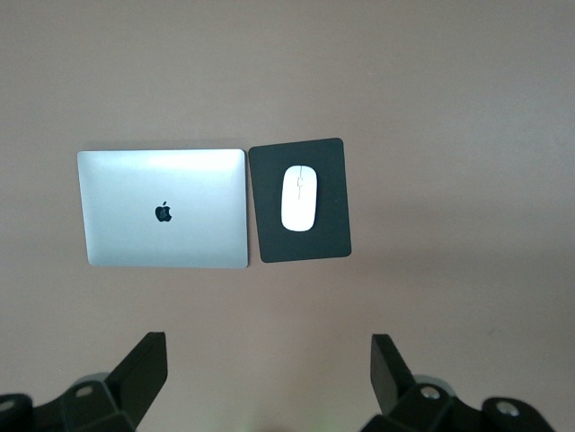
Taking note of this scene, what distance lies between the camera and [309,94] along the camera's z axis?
0.585 metres

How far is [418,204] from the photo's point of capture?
0.603 meters

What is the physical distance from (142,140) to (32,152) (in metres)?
0.209

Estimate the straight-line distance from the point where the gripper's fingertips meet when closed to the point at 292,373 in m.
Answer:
0.556

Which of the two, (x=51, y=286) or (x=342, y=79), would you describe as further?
(x=51, y=286)

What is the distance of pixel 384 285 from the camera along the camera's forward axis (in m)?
0.630

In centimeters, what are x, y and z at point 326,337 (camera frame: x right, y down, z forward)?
(6.8, 22.0, 65.3)

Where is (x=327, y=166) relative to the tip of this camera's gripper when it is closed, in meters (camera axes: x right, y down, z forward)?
(0.074, -0.155, 0.436)

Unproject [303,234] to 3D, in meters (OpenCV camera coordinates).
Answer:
(0.023, 0.026, 0.622)

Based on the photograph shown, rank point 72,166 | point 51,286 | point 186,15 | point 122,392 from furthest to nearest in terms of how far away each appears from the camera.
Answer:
point 51,286 > point 72,166 > point 186,15 > point 122,392

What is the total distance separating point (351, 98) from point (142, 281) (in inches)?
19.83

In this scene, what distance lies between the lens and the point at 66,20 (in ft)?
1.934

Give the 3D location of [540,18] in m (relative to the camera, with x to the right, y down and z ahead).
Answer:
(0.394, -0.317, 0.546)

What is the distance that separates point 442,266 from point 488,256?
0.081 m

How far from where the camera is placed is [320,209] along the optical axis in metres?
0.613

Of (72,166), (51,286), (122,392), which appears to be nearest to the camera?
(122,392)

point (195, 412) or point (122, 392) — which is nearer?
point (122, 392)

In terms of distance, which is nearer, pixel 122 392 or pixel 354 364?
pixel 122 392

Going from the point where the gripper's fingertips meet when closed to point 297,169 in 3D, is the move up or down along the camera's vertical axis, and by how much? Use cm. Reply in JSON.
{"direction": "up", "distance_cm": 14.7}

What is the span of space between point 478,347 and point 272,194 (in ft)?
1.547

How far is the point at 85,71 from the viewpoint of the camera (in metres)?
0.601

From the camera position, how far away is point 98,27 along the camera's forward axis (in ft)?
1.929

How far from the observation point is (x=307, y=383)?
671mm

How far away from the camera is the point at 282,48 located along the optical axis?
57.5 cm

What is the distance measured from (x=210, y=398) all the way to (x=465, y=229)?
0.580m

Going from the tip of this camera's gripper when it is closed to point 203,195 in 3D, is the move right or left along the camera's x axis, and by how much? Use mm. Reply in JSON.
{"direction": "left", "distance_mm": 142}

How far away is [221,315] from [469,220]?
480 millimetres
